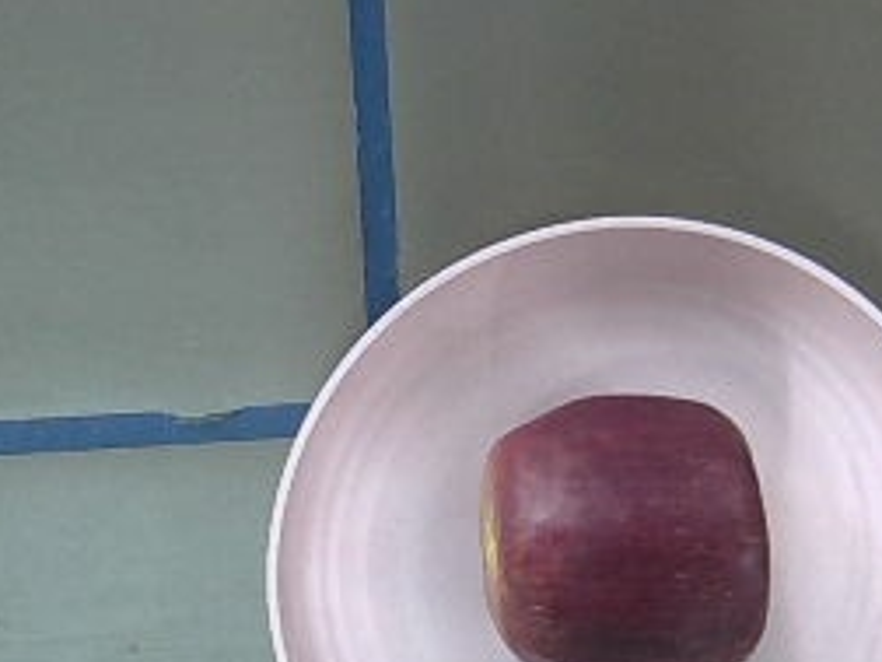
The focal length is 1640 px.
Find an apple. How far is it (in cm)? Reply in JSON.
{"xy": [628, 551], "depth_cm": 39.0}
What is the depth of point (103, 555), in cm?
47.7
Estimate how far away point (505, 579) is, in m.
0.40
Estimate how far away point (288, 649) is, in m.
0.45
